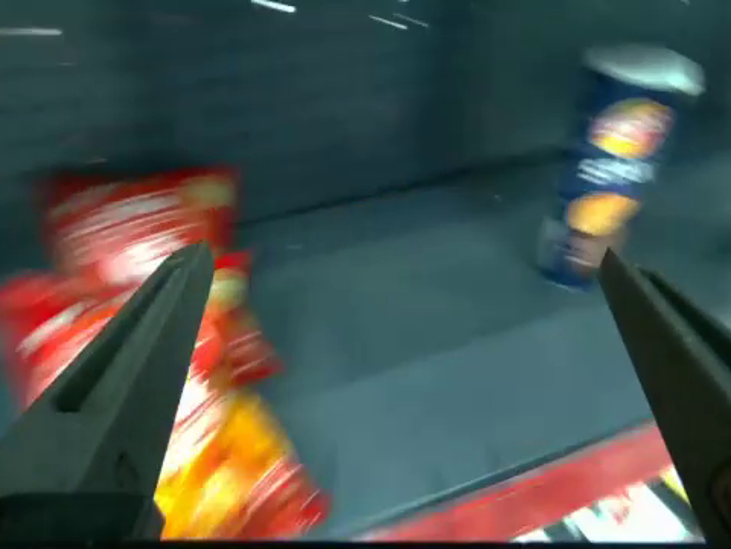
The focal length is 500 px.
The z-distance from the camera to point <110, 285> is 31.2 centimeters.
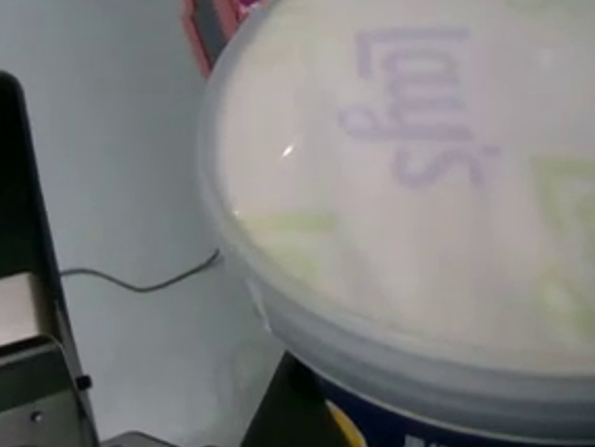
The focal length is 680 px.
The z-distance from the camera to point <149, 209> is 142.3 centimeters.
